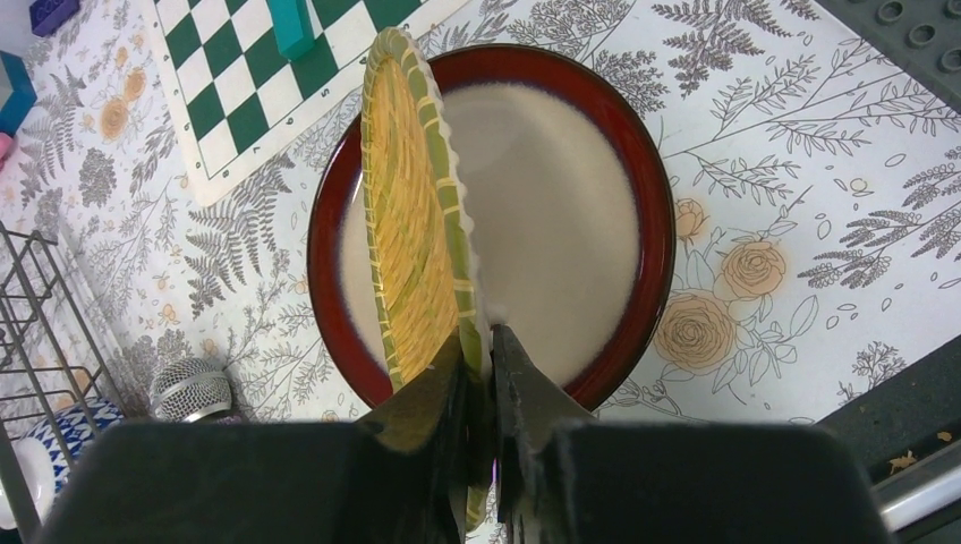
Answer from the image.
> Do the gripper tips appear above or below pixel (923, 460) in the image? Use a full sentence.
In the image, the gripper tips are above pixel (923, 460).
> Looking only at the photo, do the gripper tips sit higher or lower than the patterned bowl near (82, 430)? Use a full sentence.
In the photo, the gripper tips appear higher than the patterned bowl near (82, 430).
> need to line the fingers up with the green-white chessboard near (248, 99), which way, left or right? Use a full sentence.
The side of the gripper that the green-white chessboard is on is the left.
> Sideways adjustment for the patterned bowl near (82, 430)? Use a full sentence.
The left/right displacement of the patterned bowl near (82, 430) relative to the tool tip is 0.30 m left.
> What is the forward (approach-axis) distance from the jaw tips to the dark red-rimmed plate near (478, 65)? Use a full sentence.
The approach-axis offset between the TCP and the dark red-rimmed plate is 0.17 m.
